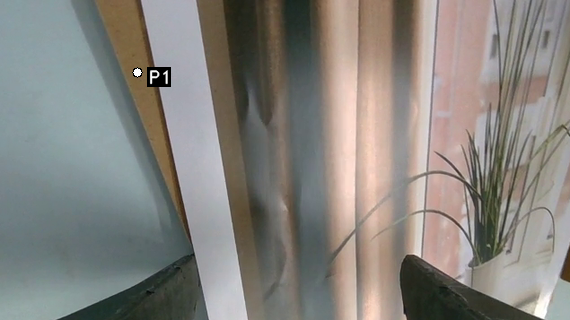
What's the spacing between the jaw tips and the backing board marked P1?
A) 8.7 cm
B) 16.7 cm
A
